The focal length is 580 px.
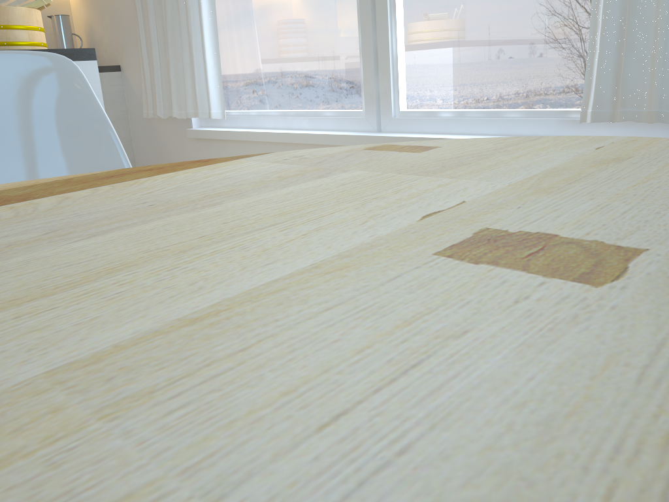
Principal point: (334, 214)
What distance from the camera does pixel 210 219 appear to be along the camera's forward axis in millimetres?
428

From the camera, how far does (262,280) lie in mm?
295

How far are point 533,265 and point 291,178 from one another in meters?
0.32

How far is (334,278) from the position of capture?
0.96 feet

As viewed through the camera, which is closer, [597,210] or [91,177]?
[597,210]

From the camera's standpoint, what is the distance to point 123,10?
12.1ft

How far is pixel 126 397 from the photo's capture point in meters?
0.19

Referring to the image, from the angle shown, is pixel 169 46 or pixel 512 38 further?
pixel 169 46

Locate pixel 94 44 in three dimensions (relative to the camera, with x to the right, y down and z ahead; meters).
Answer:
(-1.67, -1.19, 4.02)

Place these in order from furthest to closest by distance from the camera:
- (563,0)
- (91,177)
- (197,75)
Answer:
(197,75) > (563,0) > (91,177)

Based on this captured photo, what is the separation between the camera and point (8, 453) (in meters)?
0.17

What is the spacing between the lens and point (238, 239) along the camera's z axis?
14.6 inches

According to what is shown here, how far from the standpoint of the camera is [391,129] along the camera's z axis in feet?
8.28

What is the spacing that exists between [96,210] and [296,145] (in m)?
2.41

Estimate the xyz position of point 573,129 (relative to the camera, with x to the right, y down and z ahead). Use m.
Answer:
(0.82, -0.29, 2.00)

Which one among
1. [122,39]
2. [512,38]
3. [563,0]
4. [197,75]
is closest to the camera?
[563,0]

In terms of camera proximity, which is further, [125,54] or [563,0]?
[125,54]

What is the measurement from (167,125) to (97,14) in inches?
39.9

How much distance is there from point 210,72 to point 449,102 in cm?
137

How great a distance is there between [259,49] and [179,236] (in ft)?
9.18

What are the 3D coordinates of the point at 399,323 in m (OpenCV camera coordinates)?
(0.03, 0.04, 0.23)

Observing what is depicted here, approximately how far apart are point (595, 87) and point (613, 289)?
66.9 inches

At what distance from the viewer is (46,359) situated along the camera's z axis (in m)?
0.22
